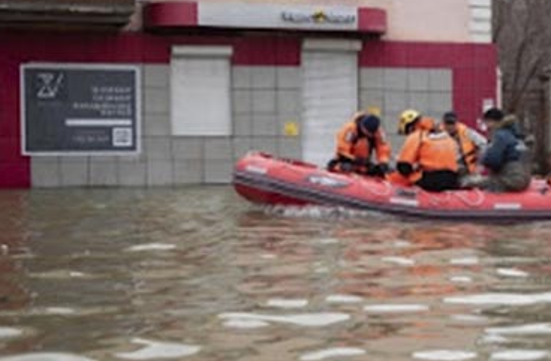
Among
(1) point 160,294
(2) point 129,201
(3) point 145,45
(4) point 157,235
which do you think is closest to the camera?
(1) point 160,294

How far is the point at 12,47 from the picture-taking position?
2484 cm

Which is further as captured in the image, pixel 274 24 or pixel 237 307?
pixel 274 24

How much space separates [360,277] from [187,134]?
16278 millimetres

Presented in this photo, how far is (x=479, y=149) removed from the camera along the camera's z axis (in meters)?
18.2

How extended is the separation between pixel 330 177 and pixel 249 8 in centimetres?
1006

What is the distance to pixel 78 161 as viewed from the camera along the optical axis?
992 inches

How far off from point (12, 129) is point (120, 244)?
12.8 m

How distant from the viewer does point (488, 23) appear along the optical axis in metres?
28.1

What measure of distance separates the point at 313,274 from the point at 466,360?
12.6 ft

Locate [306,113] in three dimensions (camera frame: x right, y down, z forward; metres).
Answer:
(0.62, -1.35, 26.65)

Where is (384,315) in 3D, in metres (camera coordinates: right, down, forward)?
(0.65, 0.80, 7.86)

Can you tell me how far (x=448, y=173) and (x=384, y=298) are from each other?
716cm

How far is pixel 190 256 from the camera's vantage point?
11.5 metres

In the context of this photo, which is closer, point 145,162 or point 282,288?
point 282,288

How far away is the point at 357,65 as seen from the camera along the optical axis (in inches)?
1063

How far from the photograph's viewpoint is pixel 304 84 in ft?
87.2

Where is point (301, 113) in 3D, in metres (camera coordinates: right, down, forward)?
(0.53, -1.35, 26.58)

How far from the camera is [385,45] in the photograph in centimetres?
2716

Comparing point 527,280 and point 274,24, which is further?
point 274,24

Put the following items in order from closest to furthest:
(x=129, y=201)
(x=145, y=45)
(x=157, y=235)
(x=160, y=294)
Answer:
(x=160, y=294) < (x=157, y=235) < (x=129, y=201) < (x=145, y=45)

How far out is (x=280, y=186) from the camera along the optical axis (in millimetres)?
16457

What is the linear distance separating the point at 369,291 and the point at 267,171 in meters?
7.73
